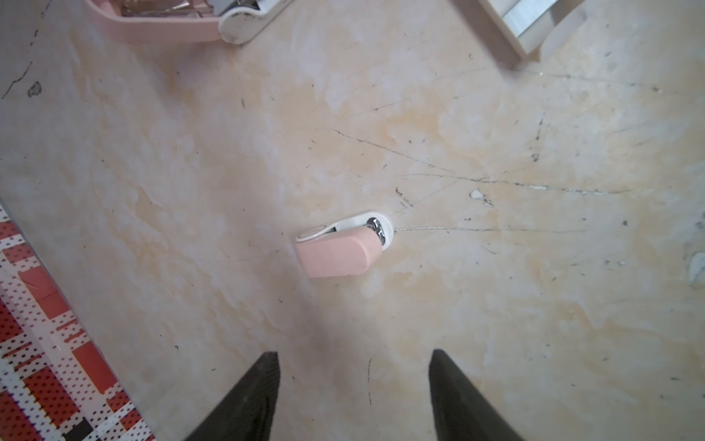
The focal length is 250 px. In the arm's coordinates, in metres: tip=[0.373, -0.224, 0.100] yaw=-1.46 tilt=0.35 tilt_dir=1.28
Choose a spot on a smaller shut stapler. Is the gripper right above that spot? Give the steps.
Smaller shut stapler: at (335, 252)
Going straight down, the gripper lands at: (396, 251)
Offset right in the picture ≈ -0.030 m
Offset up in the picture ≈ 0.013 m
Picture right, in the arm's axes = (cos(yaw), sin(yaw)) = (cos(-1.46), sin(-1.46)) = (0.111, -0.994)
Picture up, in the arm's axes = (-sin(yaw), cos(yaw)) = (0.994, 0.111)
Move = offset right · picture right + offset up · picture up = -0.030 · (0.111, -0.994) + 0.013 · (0.994, 0.111) = (0.010, 0.031) m
Goal = tip + move = (0.373, -0.224) + (0.010, 0.031) = (0.383, -0.193) m
Distance to move = √(0.010² + 0.031²) = 0.033 m
Lined up (within 0.02 m)? 0.033 ≥ 0.02, so no
